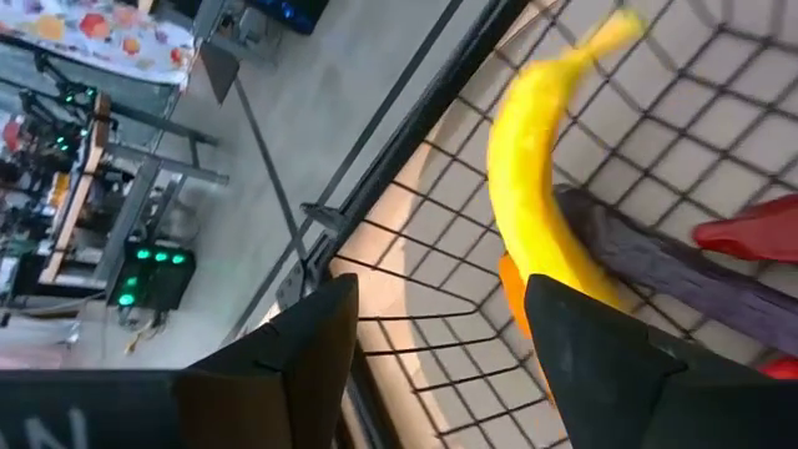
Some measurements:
So is the red chilli at pixel (748,231) left of the fingers, or right of them?
right
